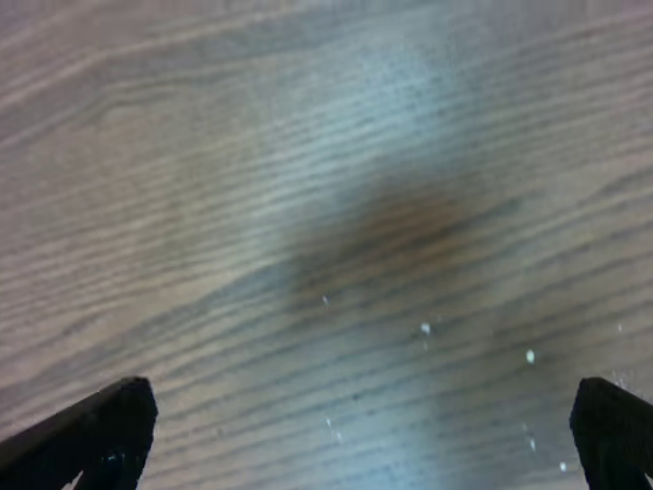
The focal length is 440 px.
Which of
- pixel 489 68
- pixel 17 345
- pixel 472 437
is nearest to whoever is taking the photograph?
pixel 489 68

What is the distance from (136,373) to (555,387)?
0.19m

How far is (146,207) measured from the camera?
0.20m

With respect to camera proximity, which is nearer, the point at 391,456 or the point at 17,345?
the point at 391,456

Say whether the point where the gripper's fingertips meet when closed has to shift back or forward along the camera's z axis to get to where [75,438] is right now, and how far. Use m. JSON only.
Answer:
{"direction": "back", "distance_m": 0.019}

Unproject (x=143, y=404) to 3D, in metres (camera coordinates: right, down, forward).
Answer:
(-0.039, 0.034, 0.097)

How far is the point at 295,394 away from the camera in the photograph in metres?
0.20

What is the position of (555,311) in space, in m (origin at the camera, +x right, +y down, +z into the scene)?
(0.094, 0.027, 0.175)

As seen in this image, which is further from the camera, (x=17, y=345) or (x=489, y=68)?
(x=17, y=345)

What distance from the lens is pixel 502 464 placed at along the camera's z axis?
188 mm

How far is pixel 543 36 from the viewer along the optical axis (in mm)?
160

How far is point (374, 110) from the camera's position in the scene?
174mm

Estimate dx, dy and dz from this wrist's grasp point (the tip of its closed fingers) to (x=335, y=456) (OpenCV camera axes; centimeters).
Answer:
(-0.2, 6.1, 10.5)

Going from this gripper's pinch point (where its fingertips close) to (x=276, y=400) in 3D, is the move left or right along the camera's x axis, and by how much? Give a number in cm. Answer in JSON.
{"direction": "left", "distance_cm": 2.8}

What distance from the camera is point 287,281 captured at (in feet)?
0.63

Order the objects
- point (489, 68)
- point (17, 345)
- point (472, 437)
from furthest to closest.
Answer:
point (17, 345) > point (472, 437) > point (489, 68)

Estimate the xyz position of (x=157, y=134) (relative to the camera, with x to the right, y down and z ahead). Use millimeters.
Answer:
(-71, -47, 190)

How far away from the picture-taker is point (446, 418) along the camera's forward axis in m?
0.19

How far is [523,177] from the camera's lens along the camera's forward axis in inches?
6.66

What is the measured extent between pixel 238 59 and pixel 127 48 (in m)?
0.05

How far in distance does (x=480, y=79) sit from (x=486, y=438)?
5.92 inches

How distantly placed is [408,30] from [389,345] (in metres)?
0.13

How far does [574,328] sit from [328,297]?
10.3 cm

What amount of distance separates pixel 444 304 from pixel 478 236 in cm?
3.2

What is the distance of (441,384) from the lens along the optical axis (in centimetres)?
18.7

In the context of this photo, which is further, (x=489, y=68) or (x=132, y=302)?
(x=132, y=302)

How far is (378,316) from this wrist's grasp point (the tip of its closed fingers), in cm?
9.4
